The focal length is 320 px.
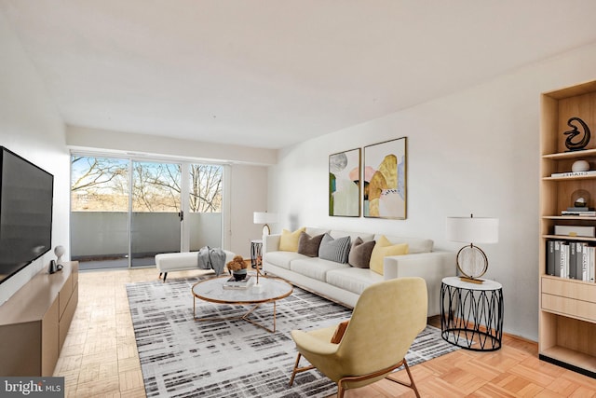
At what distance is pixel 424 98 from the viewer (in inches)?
155

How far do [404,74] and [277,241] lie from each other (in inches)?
142

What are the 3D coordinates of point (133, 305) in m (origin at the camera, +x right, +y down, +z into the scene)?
(-2.02, 1.30, 3.99)

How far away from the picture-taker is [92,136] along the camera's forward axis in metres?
5.56

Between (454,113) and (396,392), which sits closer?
(396,392)

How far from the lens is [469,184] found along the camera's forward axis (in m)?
3.55

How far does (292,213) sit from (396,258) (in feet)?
12.4

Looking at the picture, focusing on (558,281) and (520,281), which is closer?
(558,281)

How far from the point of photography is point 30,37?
102 inches

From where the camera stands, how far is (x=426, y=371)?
2.44 meters

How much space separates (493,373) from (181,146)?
592 centimetres

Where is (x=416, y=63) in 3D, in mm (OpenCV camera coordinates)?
(1102, -1253, 3014)

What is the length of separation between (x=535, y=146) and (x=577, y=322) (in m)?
1.53

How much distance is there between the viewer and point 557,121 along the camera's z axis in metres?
2.82

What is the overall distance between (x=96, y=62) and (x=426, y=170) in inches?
148

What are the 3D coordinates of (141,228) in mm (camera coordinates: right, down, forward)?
(-3141, 596, 6500)

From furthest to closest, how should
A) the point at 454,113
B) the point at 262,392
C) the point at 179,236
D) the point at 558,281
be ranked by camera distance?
the point at 179,236
the point at 454,113
the point at 558,281
the point at 262,392

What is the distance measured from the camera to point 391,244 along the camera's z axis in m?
4.02

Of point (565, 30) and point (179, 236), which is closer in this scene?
point (565, 30)

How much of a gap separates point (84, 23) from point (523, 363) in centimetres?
426

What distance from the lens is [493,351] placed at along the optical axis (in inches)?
110

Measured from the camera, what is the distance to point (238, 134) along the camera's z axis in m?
5.99

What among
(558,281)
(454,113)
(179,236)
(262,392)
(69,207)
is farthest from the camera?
(179,236)
